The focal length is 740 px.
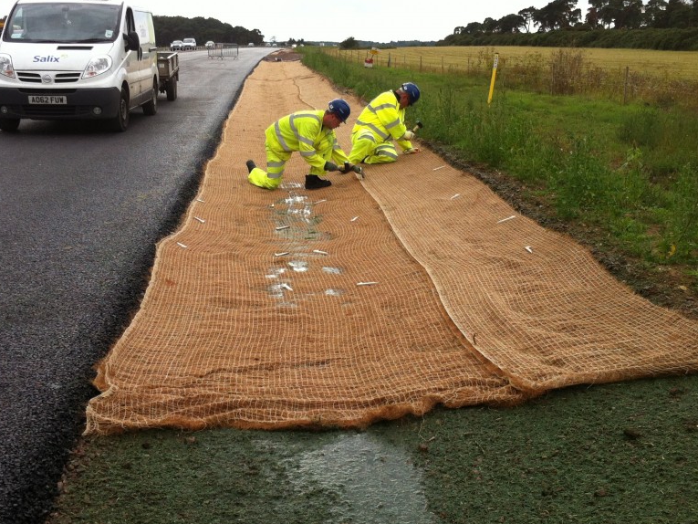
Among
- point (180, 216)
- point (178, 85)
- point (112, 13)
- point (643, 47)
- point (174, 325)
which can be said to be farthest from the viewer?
point (643, 47)

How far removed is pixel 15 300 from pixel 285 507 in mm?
2797

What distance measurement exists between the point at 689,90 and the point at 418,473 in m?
16.9

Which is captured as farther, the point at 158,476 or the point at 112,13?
the point at 112,13

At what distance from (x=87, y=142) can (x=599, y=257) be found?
8.52 m

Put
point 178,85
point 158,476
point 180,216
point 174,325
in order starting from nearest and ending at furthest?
point 158,476 < point 174,325 < point 180,216 < point 178,85

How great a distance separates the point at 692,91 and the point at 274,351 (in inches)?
636

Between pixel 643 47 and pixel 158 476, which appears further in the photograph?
pixel 643 47

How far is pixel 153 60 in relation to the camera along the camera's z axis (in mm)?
15511

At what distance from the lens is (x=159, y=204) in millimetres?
7714

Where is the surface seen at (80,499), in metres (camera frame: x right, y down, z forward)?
(-1.04, 0.92, 2.85)

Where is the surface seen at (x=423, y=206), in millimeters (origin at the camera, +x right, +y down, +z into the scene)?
(802, -592, 7960)

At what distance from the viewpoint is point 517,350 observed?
13.9 feet

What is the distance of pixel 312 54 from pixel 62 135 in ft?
135

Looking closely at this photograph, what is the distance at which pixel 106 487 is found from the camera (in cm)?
292

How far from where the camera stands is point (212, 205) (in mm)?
8050

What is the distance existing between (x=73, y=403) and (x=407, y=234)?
3880 millimetres

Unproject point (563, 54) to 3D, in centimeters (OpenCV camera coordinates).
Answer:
(660, -640, 2295)

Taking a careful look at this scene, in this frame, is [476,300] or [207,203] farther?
[207,203]

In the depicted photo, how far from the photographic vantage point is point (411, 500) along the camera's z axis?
294 centimetres

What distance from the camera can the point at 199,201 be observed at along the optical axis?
8.04 meters

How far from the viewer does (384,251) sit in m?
6.39

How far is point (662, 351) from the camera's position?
4073mm
